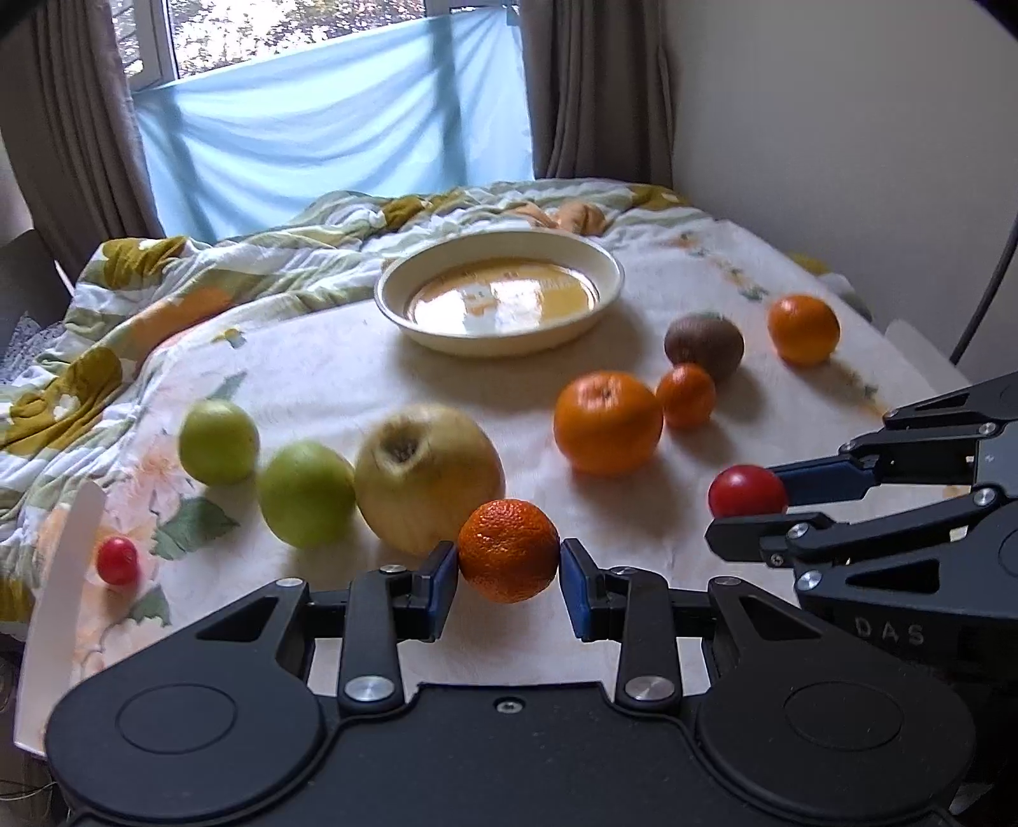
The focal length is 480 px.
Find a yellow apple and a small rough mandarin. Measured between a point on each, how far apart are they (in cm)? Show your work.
Yellow apple: pixel (427, 474), depth ≈ 19.2 cm
Small rough mandarin: pixel (509, 558), depth ≈ 13.4 cm
Difference in the image plane ≈ 3.9 cm
Depth difference = 19.2 − 13.4 = 5.8 cm
Straight-line distance = √(difference in the image plane² + depth difference²) = √(3.9² + 5.8²) = 7.0 cm
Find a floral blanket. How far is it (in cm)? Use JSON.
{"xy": [191, 280], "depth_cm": 75.6}
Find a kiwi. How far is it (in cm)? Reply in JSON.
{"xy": [705, 345], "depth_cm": 27.8}
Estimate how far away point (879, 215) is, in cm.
61.2
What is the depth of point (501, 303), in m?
0.376
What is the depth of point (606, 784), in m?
0.044
